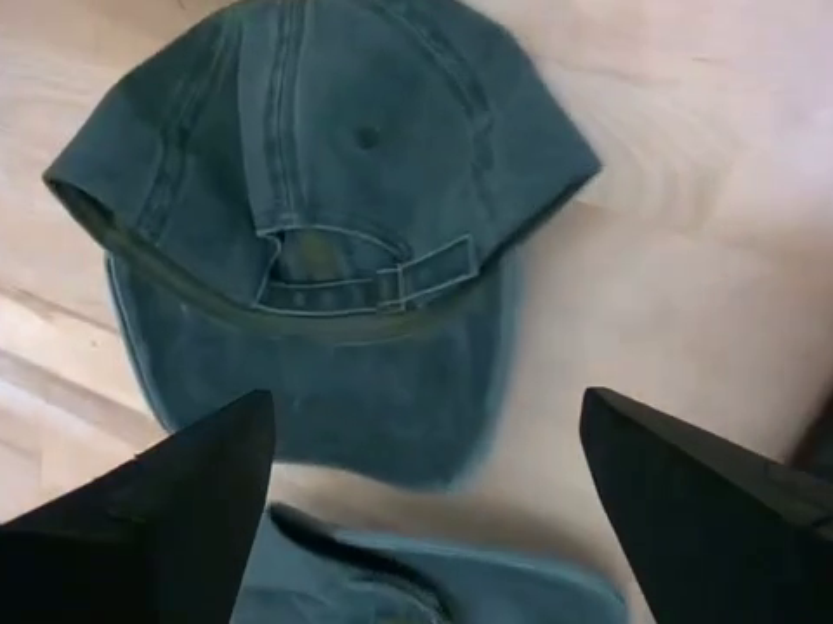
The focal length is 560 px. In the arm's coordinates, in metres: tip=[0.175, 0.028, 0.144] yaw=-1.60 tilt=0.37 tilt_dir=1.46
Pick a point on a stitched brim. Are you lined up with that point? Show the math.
Stitched brim: pixel (389, 406)
Where the gripper would land: (507, 272)
Error right in the picture ~ -0.052 m
Error up in the picture ~ -0.076 m
Picture right, in the arm's axes = (cos(yaw), sin(yaw)) = (cos(-1.60), sin(-1.60)) = (-0.029, -1.000)
Picture up, in the arm's axes = (-sin(yaw), cos(yaw)) = (1.000, -0.029)
Move = error right * picture right + error up * picture up = -0.052 * (-0.029, -1.000) + (-0.076) * (1.000, -0.029) = (-0.074, 0.054) m
Goal = tip + move = (0.175, 0.028) + (-0.074, 0.054) = (0.101, 0.082) m
Length of the move = sqrt((-0.074)**2 + 0.054**2) = 0.092 m
Lined up (within 0.02 m)? 0.092 >= 0.02, so no
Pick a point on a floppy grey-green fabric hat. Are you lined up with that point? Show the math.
Floppy grey-green fabric hat: pixel (311, 174)
Where the gripper would land: (507, 272)
Error right in the picture ~ -0.084 m
Error up in the picture ~ 0.033 m
Picture right, in the arm's axes = (cos(yaw), sin(yaw)) = (cos(-1.60), sin(-1.60)) = (-0.029, -1.000)
Picture up, in the arm's axes = (-sin(yaw), cos(yaw)) = (1.000, -0.029)
Move = error right * picture right + error up * picture up = -0.084 * (-0.029, -1.000) + 0.033 * (1.000, -0.029) = (0.035, 0.083) m
Goal = tip + move = (0.175, 0.028) + (0.035, 0.083) = (0.210, 0.111) m
Length of the move = sqrt(0.035**2 + 0.083**2) = 0.090 m
Lined up (within 0.02 m)? 0.090 >= 0.02, so no
